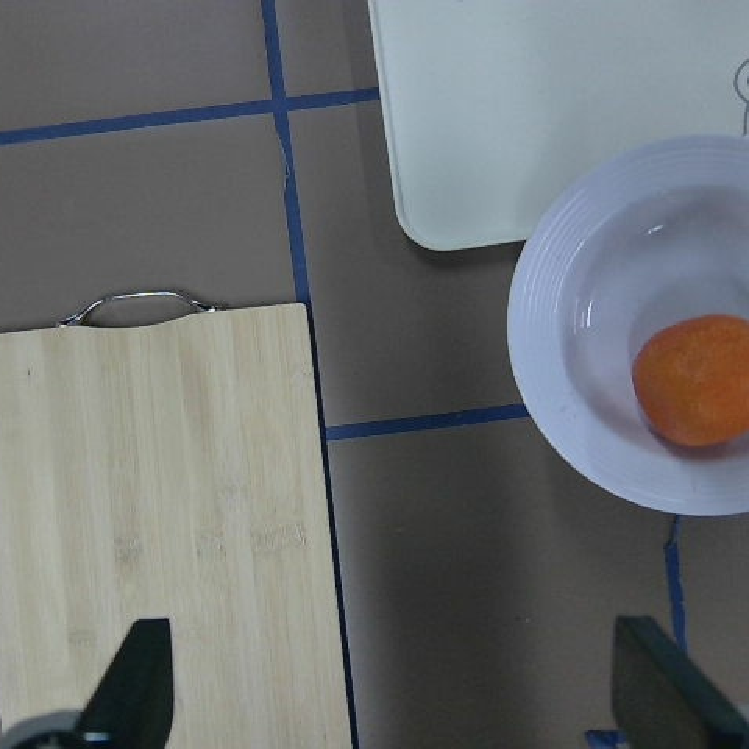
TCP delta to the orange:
20.1 cm right, 3.0 cm up and 25.7 cm forward.
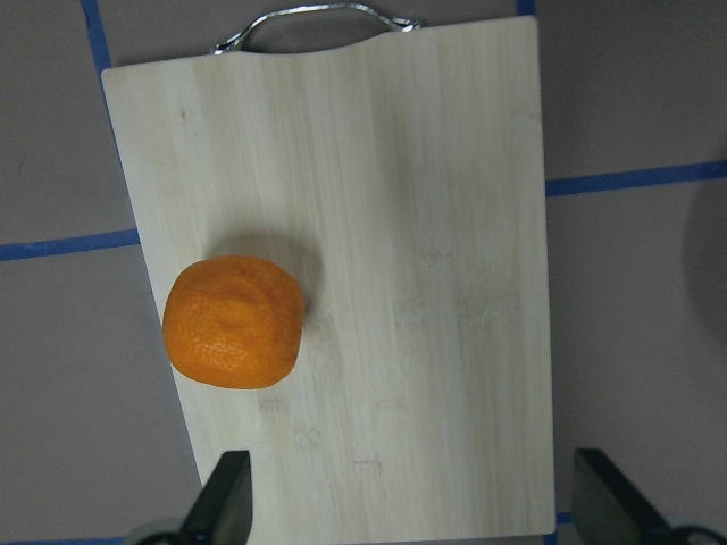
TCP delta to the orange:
7.8 cm left, 2.8 cm up and 10.1 cm forward.
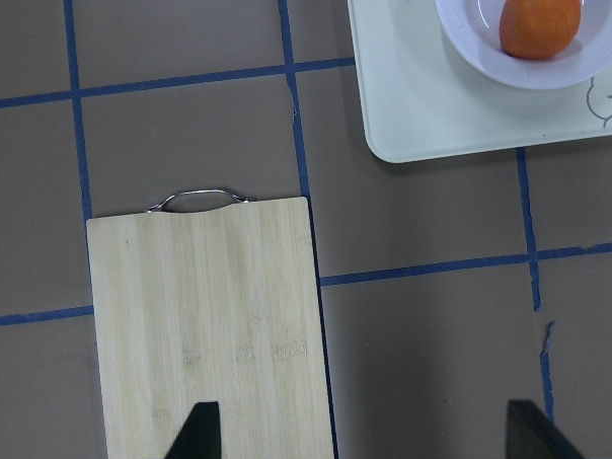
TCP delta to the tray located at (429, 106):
10.1 cm right, 16.8 cm up and 37.7 cm forward.
